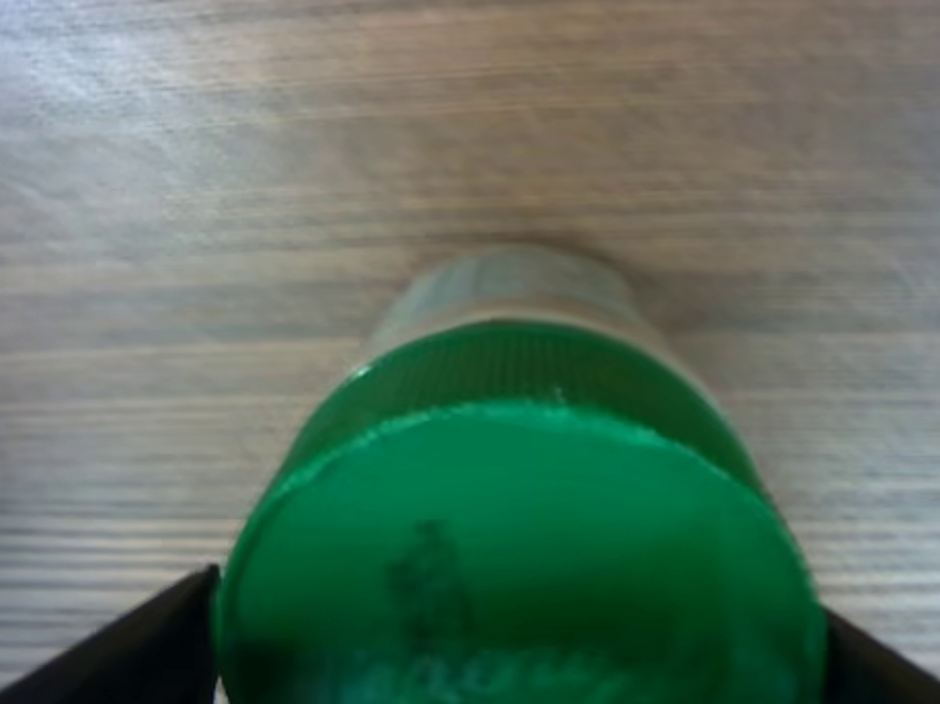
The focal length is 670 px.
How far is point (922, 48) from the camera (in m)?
0.122
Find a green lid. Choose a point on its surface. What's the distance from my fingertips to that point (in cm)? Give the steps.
Where the fingertips would meet: at (482, 606), depth ≈ 9.5 cm
Green lid: at (516, 569), depth ≈ 7.0 cm
Ahead = object depth − fingertip depth = 7.0 − 9.5 = -2.5 cm
Right of the fingertips ≈ 0.4 cm
Down from the fingertips ≈ -1.3 cm
Total distance = √(ahead² + right² + down²) = √((-2.5)² + 0.4² + (-1.3)²) = 2.8 cm
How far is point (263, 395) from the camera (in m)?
0.155
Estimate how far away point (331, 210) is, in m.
0.139
